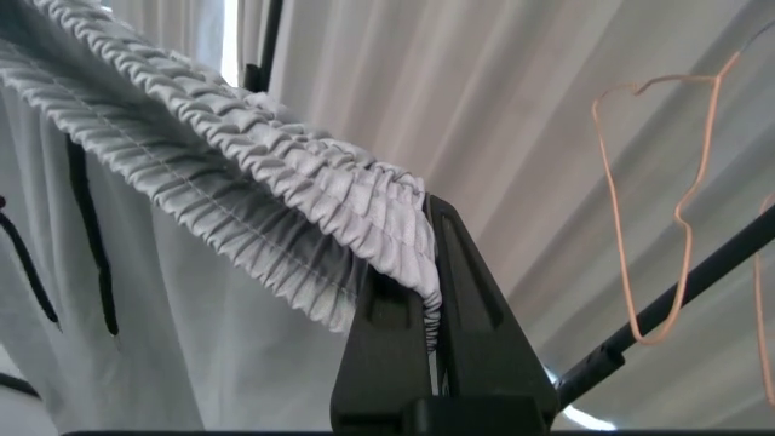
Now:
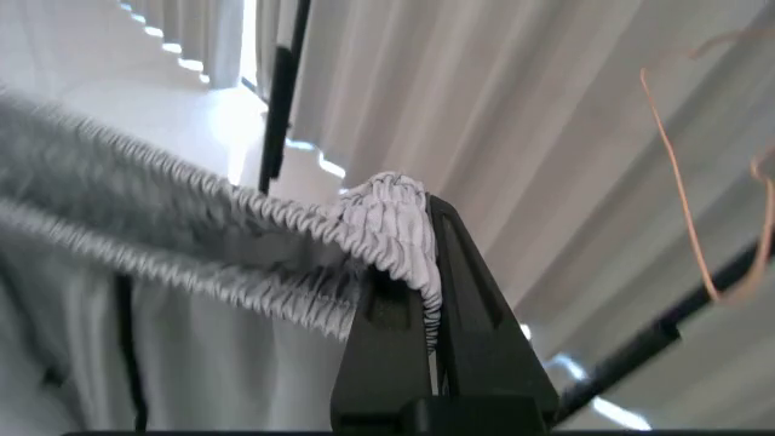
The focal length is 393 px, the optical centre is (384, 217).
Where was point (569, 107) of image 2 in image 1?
[542, 119]
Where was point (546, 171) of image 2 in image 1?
[520, 181]
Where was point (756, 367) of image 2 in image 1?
[717, 375]
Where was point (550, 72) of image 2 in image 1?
[523, 84]
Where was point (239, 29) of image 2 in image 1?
[219, 32]
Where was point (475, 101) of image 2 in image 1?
[451, 110]
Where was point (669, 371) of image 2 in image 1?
[637, 378]
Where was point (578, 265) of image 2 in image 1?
[551, 274]
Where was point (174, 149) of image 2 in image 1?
hidden
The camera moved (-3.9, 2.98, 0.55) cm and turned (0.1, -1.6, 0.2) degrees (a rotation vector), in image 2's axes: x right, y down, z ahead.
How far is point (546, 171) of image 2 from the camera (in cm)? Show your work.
In image 1: (520, 181)
Lens distortion: small
Corrected for the turn = (520, 181) rotated by (-0.1, 1.6, -0.2) degrees = (532, 181)
Parallax in x = 532 - 546 = -14 px
Pixels from centre = 532 - 384 = 148 px
Depth = (focal length * move right - pixels from centre * move ahead) / parallax = (393 * (-3.9) - 148 * 0.55) / (-14) = (-1532.7 - 81.4) / (-14) = -1614.1 / (-14) = 115.3 cm
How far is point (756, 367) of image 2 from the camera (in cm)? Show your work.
In image 1: (717, 375)
Lens distortion: too large to triangulate
Estimated depth ~ 93.4 cm
